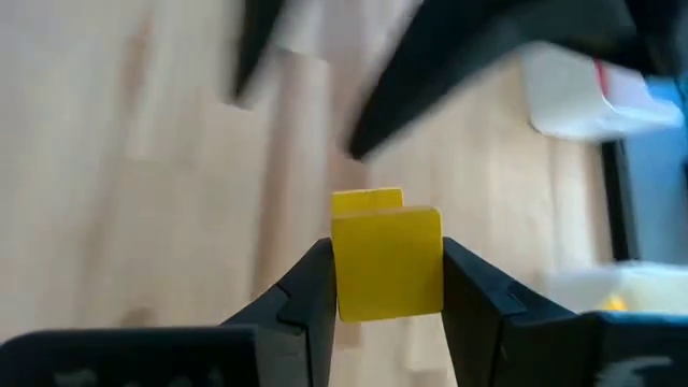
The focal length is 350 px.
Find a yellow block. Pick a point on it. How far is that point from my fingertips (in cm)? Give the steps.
Where the fingertips would meet: pixel (384, 253), depth ~ 10.9 cm
Yellow block: pixel (388, 263), depth ~ 9.2 cm
Forward = object depth - fingertip depth = 9.2 - 10.9 = -1.7 cm
Right of the fingertips ~ -0.1 cm
Down from the fingertips ~ 0.0 cm
Straight-line distance = sqrt(forward**2 + right**2 + down**2) = sqrt((-1.7)**2 + (-0.1)**2 + 0.0**2) = 1.7 cm
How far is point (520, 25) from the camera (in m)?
0.09
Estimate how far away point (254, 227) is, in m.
0.25
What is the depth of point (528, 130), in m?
0.39
